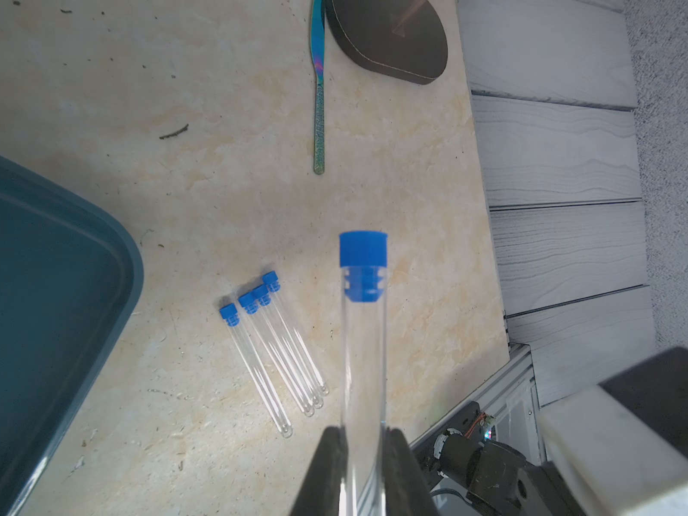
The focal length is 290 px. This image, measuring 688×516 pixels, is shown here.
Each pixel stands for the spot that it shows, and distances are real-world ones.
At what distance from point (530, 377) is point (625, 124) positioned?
487mm

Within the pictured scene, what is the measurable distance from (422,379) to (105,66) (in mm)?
509

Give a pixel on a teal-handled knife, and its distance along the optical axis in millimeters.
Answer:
[319,112], 378 millimeters

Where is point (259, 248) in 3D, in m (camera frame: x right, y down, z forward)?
(-0.093, -0.008, 0.328)

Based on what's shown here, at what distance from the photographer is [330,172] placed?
15.13 inches

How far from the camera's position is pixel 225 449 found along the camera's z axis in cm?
29.4

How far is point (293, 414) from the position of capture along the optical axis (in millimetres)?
334

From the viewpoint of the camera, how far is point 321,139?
37.7 cm

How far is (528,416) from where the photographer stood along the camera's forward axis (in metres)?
0.619

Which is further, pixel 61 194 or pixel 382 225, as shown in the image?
pixel 382 225

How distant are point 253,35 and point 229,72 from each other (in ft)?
0.184

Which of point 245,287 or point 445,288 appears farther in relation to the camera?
point 445,288

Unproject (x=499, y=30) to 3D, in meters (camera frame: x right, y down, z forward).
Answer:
(0.286, -0.387, 0.538)

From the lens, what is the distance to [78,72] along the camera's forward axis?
257 mm

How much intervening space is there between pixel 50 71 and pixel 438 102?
493 mm

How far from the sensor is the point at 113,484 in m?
0.246

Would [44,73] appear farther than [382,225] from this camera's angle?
No

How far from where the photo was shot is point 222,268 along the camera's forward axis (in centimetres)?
30.6
